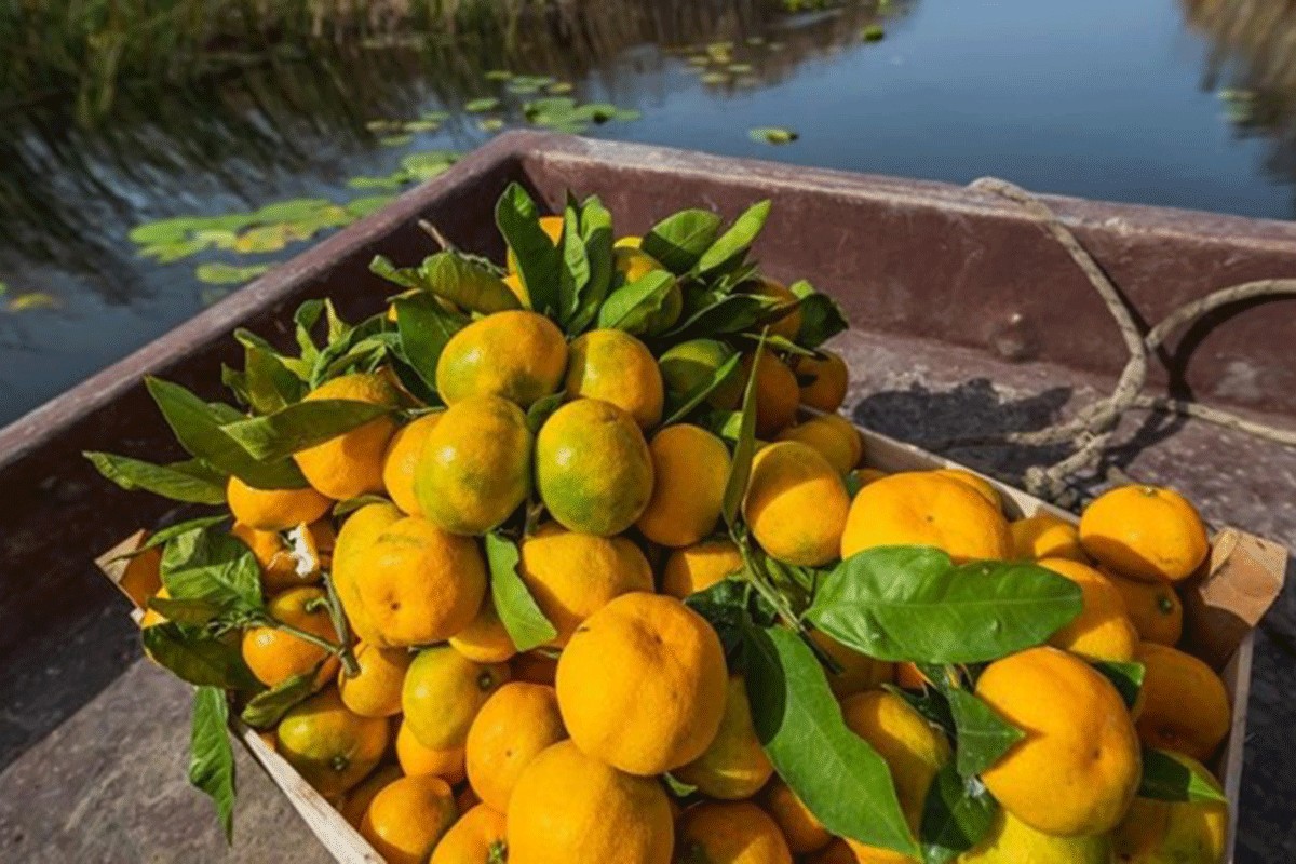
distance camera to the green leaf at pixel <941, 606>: 44.2 cm
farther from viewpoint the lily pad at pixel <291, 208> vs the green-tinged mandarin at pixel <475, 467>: the lily pad
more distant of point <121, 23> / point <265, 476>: point <121, 23>
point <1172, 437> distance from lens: 92.6 cm
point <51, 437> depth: 80.1 cm
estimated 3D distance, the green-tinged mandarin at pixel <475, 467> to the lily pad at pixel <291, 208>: 184.9 cm
